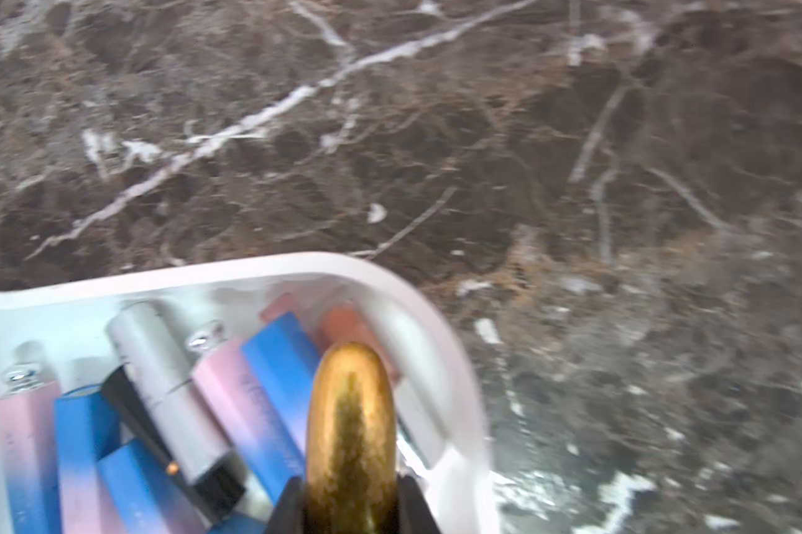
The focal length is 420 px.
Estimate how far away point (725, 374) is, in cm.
16.7
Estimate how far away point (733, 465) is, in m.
0.166
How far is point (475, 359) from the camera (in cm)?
18.3
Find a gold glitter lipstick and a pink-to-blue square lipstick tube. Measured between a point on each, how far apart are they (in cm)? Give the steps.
Gold glitter lipstick: pixel (350, 504), depth ≈ 7.4 cm
Pink-to-blue square lipstick tube: pixel (163, 523), depth ≈ 18.2 cm
Offset in the image plane ≈ 11.0 cm
Depth offset = 18.2 - 7.4 = 10.8 cm
Straight-line distance = √(offset in the image plane² + depth offset²) = √(11.0² + 10.8²) = 15.4 cm
